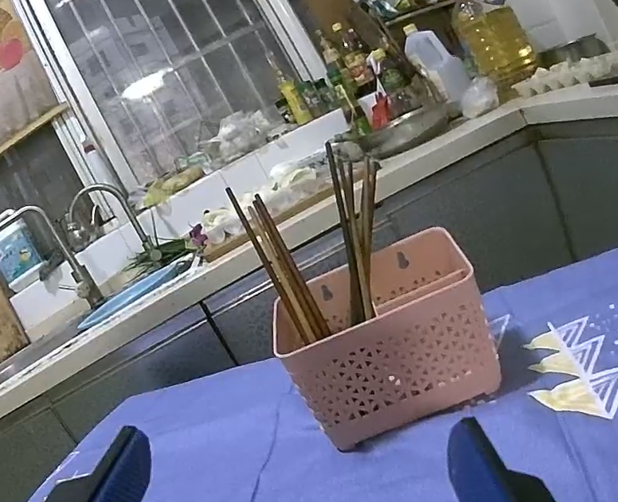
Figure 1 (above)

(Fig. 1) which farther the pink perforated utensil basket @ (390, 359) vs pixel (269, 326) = pixel (269, 326)
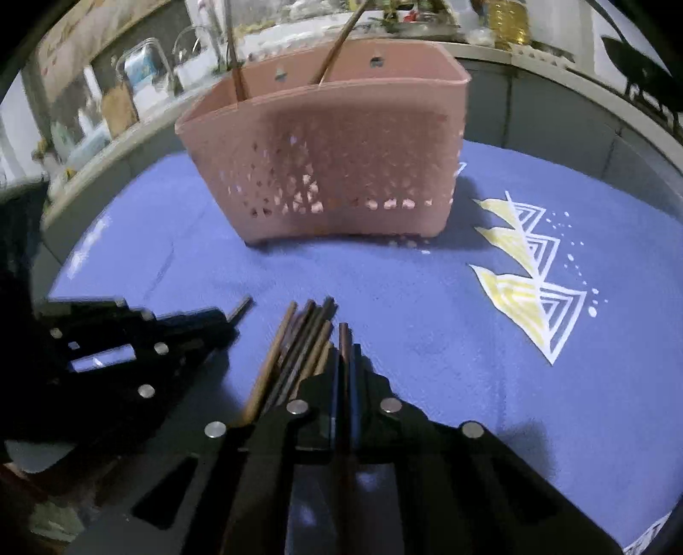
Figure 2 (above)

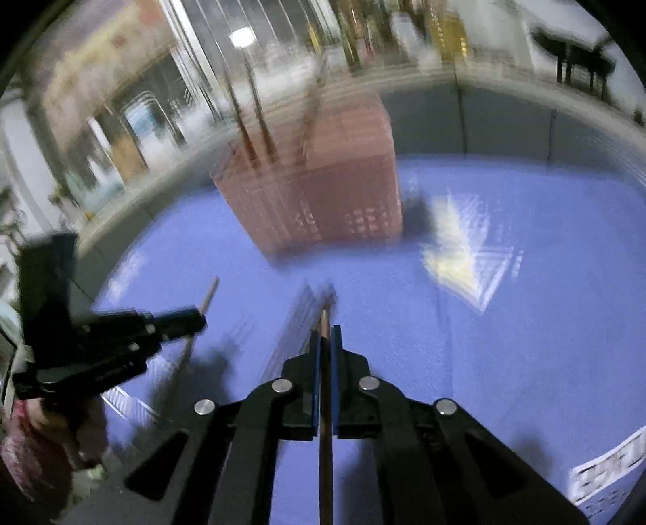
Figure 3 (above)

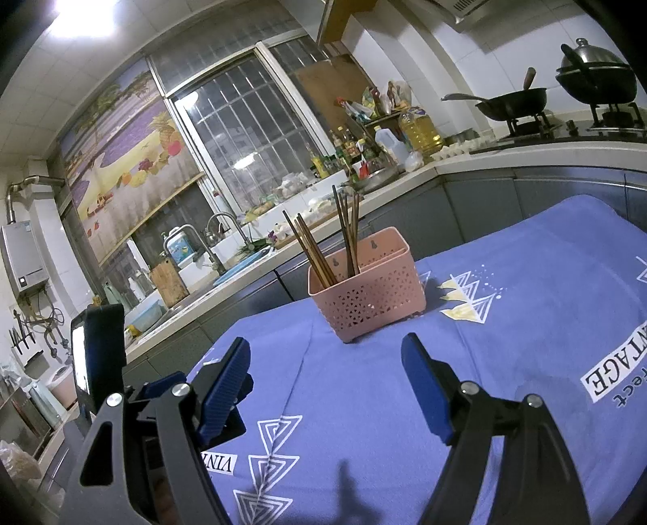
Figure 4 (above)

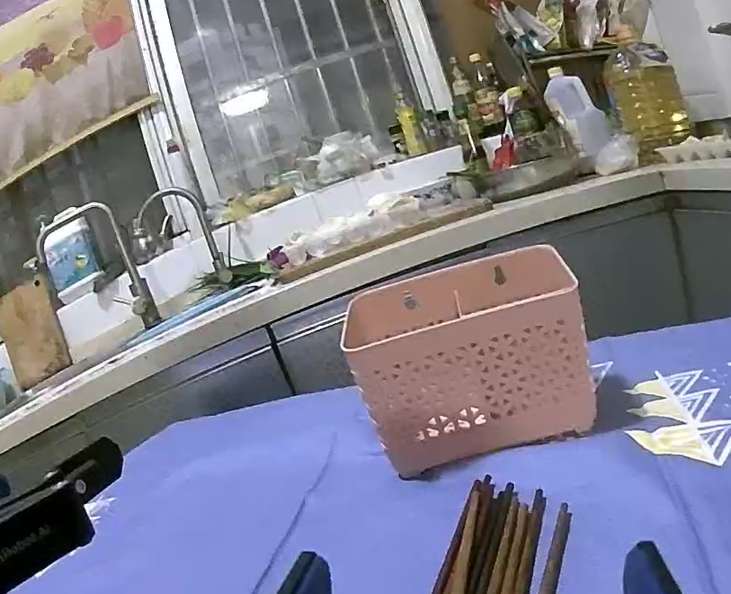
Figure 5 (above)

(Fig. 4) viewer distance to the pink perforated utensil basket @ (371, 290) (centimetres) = 36
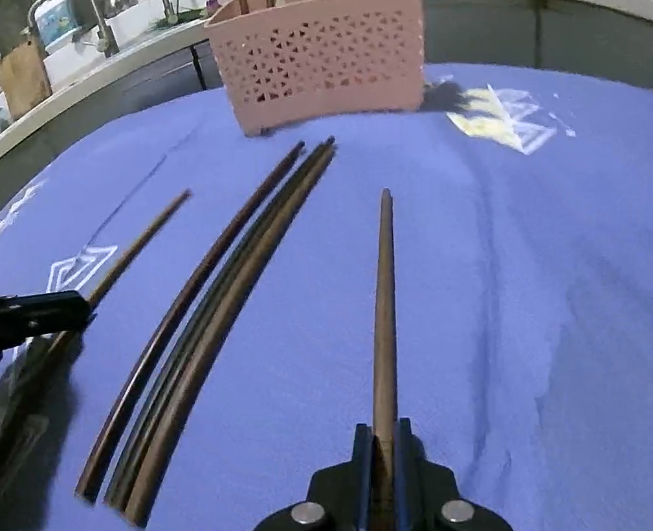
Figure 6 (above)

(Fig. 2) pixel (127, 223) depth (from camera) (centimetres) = 28
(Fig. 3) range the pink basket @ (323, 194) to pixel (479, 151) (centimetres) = 76
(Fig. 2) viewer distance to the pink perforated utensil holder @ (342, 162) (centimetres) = 13
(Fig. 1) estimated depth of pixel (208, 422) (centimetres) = 55
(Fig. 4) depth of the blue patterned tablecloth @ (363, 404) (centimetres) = 28
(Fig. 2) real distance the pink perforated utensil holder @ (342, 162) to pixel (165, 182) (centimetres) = 37
